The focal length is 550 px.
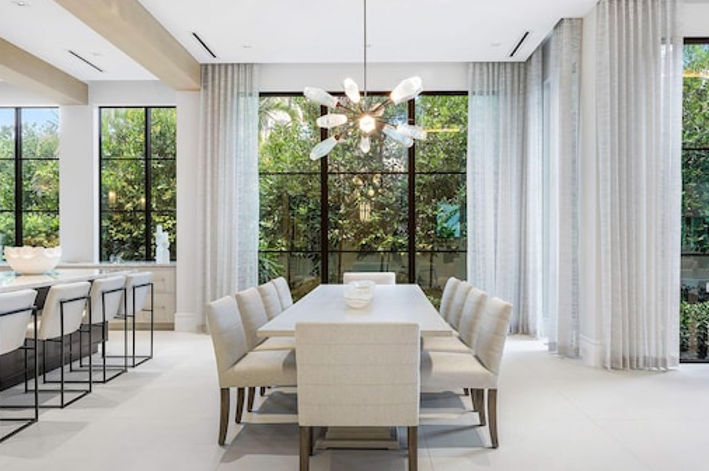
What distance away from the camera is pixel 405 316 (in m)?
3.15

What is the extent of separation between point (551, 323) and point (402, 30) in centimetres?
337

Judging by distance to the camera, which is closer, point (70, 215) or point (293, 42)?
point (293, 42)

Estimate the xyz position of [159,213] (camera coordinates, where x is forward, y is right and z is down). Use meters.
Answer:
(7.44, -2.64, -0.29)

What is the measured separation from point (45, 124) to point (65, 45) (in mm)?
2055

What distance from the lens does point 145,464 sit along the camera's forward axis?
2.83m

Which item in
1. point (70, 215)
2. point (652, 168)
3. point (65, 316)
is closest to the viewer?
point (65, 316)

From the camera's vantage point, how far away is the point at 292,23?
5392 millimetres

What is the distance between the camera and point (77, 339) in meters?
5.10

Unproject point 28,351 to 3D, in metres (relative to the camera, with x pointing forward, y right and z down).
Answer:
(4.48, -2.64, 0.94)

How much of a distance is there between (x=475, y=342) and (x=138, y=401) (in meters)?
2.45

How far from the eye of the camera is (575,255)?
5244 millimetres

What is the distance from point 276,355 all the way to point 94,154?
5.30 meters

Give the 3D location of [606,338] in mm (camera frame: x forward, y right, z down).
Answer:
(4752, 2215, 907)

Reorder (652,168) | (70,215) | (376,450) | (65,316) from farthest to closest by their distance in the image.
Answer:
(70,215)
(652,168)
(65,316)
(376,450)

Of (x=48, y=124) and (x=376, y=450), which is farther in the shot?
(x=48, y=124)

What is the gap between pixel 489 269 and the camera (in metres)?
6.56

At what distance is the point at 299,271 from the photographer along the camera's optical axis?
6.99 metres

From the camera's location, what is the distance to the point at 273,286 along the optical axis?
14.6ft

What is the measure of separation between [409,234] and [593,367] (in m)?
2.81

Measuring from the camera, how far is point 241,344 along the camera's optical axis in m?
3.28

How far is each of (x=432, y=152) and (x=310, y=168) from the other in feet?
5.15
